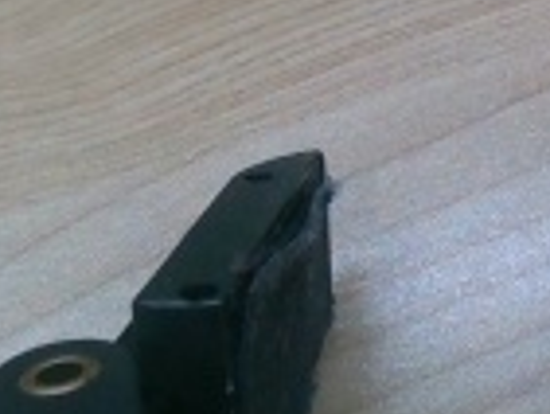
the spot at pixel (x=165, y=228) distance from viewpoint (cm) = 12.1
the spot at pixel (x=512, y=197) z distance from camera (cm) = 11.3
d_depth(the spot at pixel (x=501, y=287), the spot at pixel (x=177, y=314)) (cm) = 3.8
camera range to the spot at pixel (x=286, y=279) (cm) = 8.1
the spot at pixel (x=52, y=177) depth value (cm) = 12.8
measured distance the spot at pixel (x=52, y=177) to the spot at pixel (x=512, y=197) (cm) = 6.4
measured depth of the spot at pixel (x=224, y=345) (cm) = 6.9
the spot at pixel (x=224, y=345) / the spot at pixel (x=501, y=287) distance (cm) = 5.0
